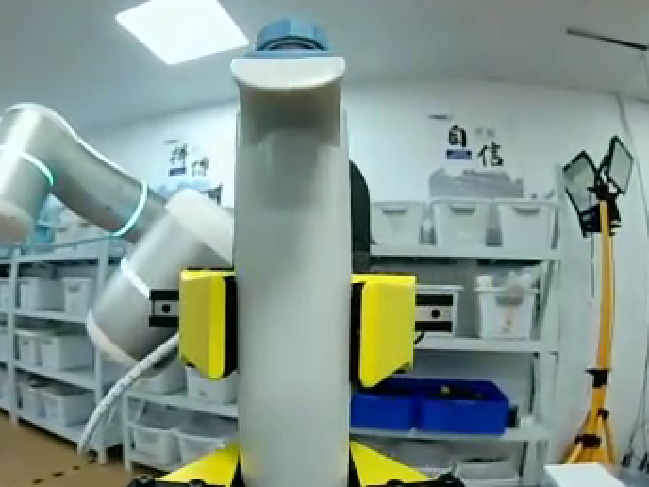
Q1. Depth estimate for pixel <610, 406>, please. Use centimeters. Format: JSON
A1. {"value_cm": 181}

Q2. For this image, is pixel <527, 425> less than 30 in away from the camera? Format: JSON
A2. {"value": false}

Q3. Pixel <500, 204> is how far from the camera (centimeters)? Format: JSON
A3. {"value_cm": 175}

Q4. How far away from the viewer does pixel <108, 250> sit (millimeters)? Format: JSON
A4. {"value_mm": 2246}

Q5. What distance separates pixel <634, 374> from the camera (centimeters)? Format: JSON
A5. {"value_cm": 180}

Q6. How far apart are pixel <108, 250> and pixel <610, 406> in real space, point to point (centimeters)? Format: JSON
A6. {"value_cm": 328}

